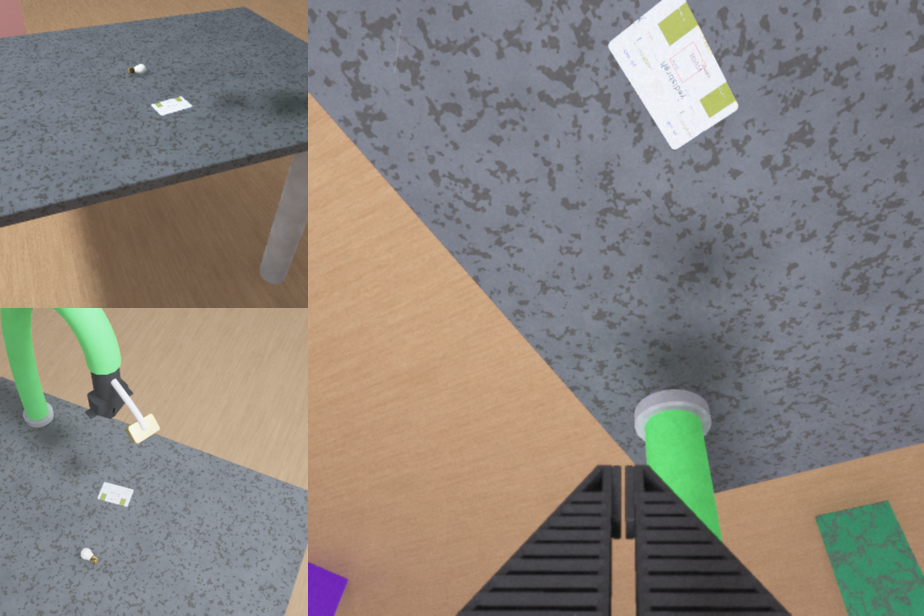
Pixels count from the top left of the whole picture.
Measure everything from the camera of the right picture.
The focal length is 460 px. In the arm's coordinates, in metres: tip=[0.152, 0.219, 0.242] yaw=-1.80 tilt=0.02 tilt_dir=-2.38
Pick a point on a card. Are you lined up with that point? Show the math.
Card: pixel (673, 72)
Where the gripper would land: (615, 119)
Offset right in the picture ≈ 0.040 m
Offset up in the picture ≈ 0.031 m
Picture right, in the arm's axes = (cos(yaw), sin(yaw)) = (cos(-1.80), sin(-1.80)) = (-0.227, -0.974)
Picture up, in the arm's axes = (-sin(yaw), cos(yaw)) = (0.974, -0.227)
Move = offset right × picture right + offset up × picture up = 0.040 × (-0.227, -0.974) + 0.031 × (0.974, -0.227) = (0.021, -0.046) m
Target = tip + move = (0.152, 0.219) + (0.021, -0.046) = (0.173, 0.173) m
Distance to move = √(0.021² + (-0.046)²) = 0.051 m
Lined up (within 0.02 m)? 0.051 ≥ 0.02, so no
